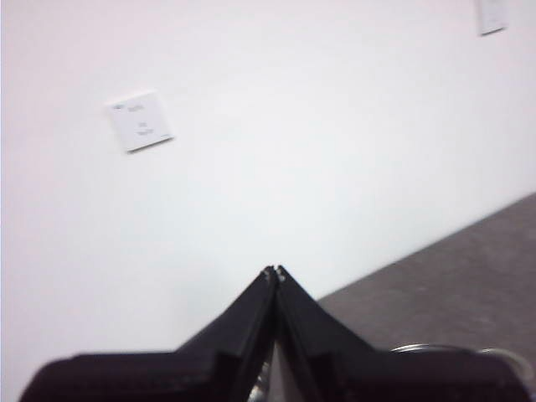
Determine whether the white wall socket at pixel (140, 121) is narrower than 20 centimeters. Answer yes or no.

Yes

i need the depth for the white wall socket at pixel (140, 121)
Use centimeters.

68.5

